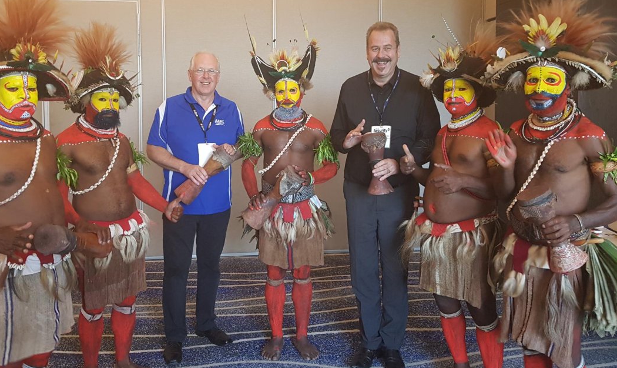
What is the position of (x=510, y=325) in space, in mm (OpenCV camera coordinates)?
(907, 634, 2398)

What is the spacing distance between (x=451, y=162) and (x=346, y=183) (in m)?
0.74

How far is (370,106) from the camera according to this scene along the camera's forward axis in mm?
3074

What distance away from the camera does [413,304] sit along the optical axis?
400 centimetres

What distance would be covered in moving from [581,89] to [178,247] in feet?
7.63

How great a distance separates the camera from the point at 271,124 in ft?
10.1

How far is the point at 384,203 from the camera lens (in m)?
3.06

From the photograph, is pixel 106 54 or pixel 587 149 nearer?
pixel 587 149

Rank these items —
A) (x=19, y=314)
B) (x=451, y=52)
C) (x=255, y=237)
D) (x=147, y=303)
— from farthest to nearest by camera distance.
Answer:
(x=147, y=303), (x=255, y=237), (x=451, y=52), (x=19, y=314)

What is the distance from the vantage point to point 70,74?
2.77m

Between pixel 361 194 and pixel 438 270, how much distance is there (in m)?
0.67

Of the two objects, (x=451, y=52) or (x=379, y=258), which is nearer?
(x=451, y=52)

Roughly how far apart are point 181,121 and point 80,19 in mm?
2566

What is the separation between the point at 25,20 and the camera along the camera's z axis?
2214 millimetres

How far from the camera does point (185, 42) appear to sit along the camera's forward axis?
17.0 feet

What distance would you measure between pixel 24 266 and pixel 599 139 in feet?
7.86

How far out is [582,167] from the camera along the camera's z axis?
219 centimetres

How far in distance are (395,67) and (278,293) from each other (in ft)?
4.96

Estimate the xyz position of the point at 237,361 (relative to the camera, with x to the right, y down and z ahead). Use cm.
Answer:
(-42, 105, 312)

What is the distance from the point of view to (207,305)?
11.2 ft

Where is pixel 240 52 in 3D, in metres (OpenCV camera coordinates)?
(-0.69, -1.33, 5.27)

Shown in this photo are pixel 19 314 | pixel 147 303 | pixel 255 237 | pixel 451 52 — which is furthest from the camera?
pixel 147 303

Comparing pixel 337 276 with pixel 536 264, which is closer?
pixel 536 264
